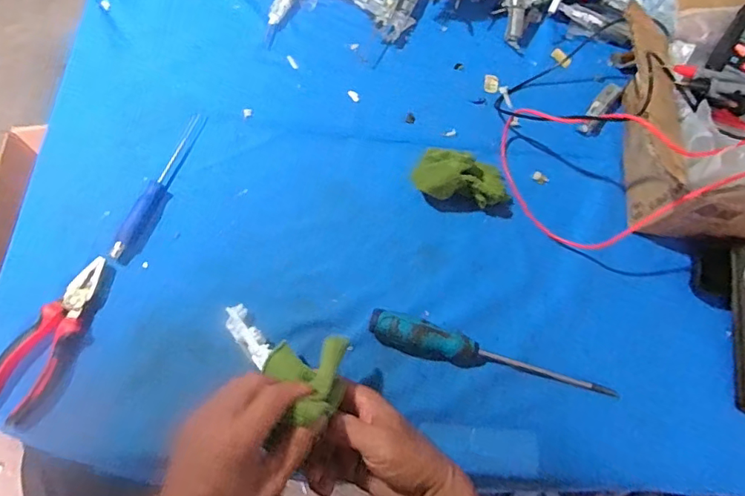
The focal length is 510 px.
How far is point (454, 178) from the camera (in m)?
0.530
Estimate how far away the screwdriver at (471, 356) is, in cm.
49.1
